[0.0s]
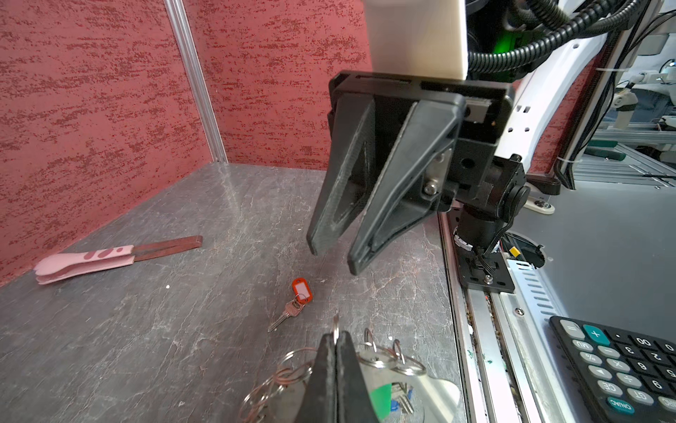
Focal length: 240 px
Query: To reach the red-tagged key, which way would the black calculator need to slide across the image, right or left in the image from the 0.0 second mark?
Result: left
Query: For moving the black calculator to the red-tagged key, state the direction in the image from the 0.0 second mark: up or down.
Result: up
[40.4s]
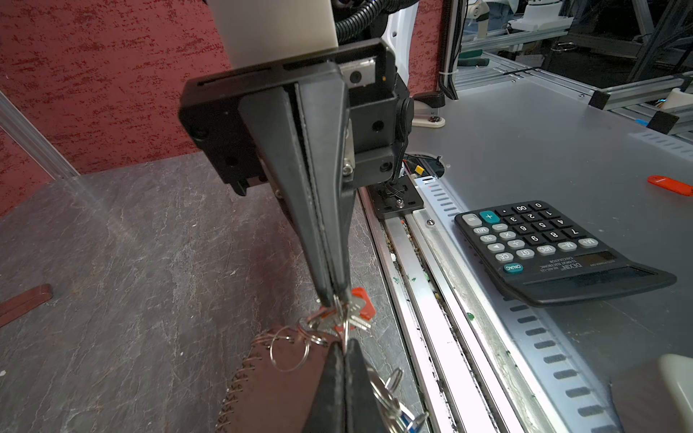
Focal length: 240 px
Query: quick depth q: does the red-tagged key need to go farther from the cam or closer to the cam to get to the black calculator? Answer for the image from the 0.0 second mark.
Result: closer
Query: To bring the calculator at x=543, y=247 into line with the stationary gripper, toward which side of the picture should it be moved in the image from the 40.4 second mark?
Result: left
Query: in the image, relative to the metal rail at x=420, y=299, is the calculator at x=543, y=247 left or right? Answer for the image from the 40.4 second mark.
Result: right
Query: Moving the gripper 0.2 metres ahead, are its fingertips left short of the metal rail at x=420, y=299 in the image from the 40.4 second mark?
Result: nope
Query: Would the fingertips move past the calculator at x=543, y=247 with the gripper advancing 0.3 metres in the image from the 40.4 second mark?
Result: yep
